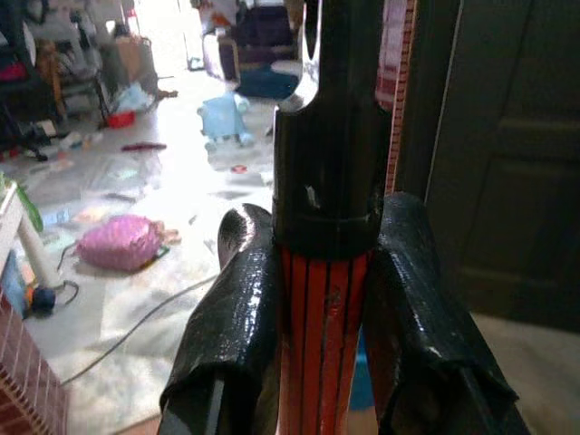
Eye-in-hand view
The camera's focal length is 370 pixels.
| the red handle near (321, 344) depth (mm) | 83 |
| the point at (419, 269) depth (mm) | 67 |
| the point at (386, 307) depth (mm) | 65 |
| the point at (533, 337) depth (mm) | 1043 |
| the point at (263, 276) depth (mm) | 69 |
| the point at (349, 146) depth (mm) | 64 |
